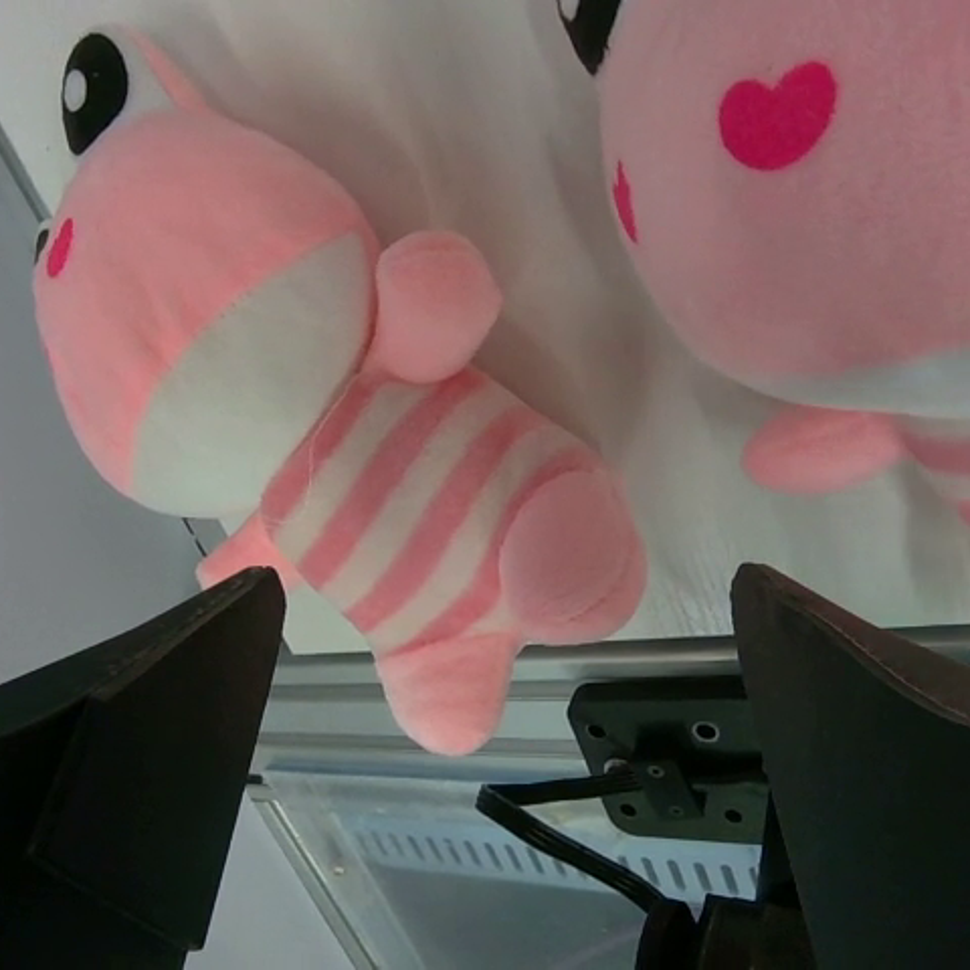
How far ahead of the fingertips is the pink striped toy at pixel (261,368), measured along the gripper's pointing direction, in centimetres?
approx. 5 centimetres
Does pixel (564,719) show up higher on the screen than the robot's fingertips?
no
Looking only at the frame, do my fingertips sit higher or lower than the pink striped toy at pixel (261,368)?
lower
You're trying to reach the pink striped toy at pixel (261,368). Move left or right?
left
